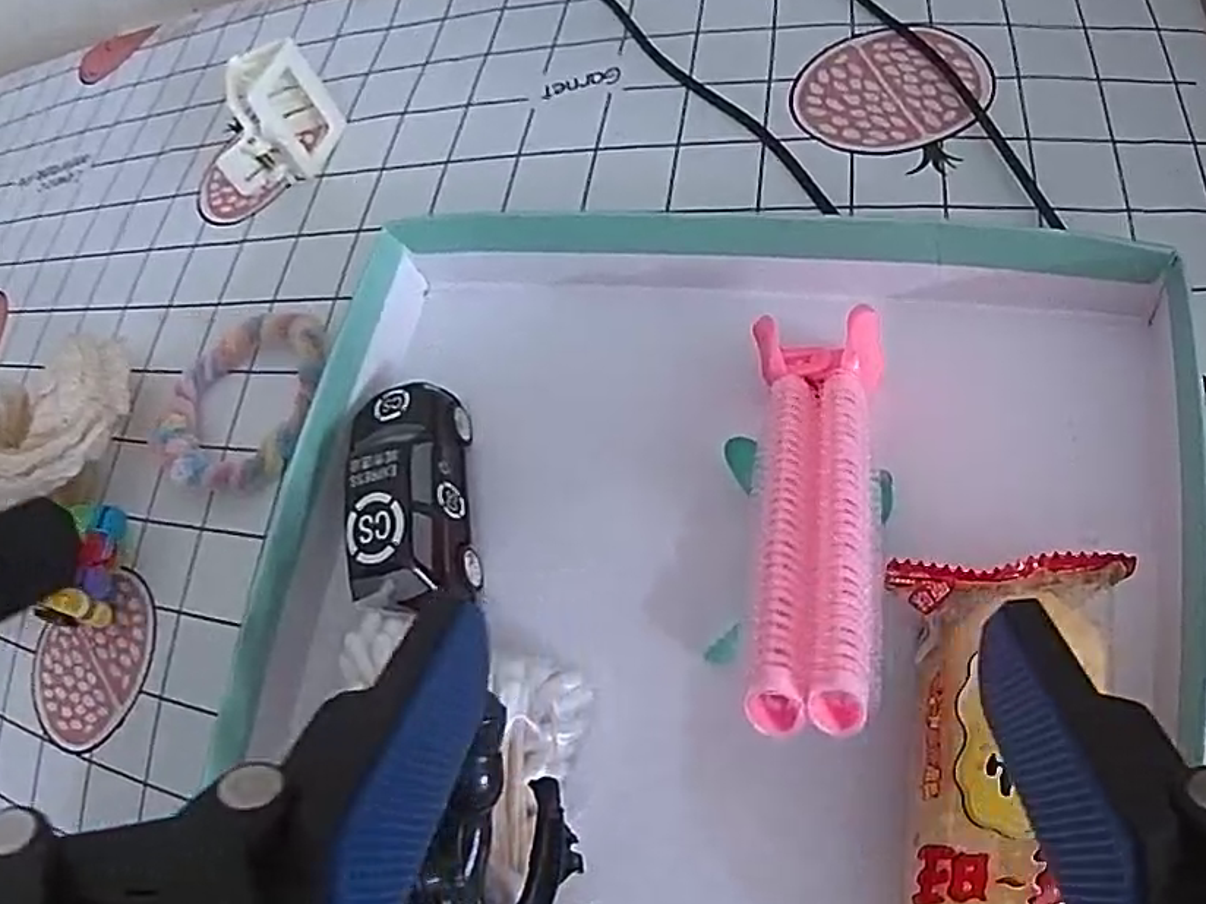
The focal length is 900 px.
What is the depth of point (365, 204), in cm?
31.5
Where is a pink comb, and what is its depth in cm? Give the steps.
Position in the image: (818, 565)
Endpoints: (760, 519), (872, 522)
Span in pixels = √((872 − 760)² + (522 − 519)²) = 112 px
Real span ≈ 2.3 cm
Distance from the camera = focal length × real span / span in pixels = 900 × 2.3 / 112 = 18.5 cm
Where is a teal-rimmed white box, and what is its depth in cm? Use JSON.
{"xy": [574, 247], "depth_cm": 25.9}
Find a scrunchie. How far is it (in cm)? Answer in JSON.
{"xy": [192, 465], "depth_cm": 27.2}
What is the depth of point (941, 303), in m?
0.246
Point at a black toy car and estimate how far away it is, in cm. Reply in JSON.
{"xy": [412, 552], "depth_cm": 21.0}
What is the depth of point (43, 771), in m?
0.224
